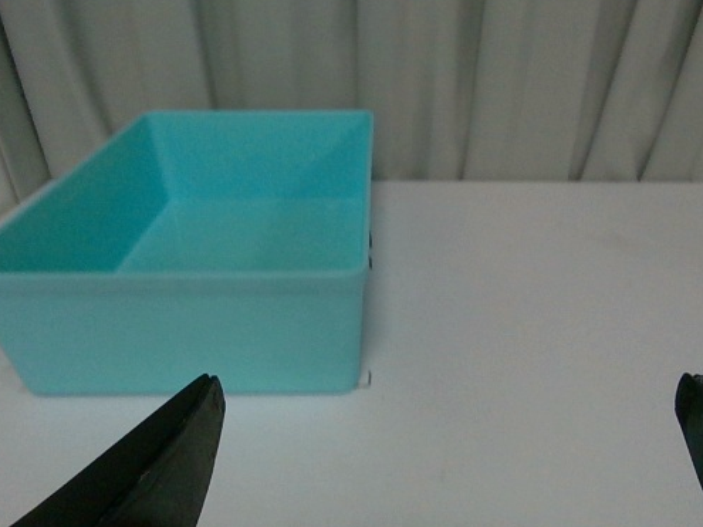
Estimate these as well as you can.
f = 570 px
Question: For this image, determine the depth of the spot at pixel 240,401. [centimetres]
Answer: 41.2 centimetres

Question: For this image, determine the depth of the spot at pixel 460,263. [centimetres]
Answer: 58.3 centimetres

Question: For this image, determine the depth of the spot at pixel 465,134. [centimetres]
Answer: 63.8 centimetres

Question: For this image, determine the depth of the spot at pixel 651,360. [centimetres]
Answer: 45.1 centimetres

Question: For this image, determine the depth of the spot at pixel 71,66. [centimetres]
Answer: 60.6 centimetres

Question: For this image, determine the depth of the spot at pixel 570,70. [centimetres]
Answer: 58.1 centimetres

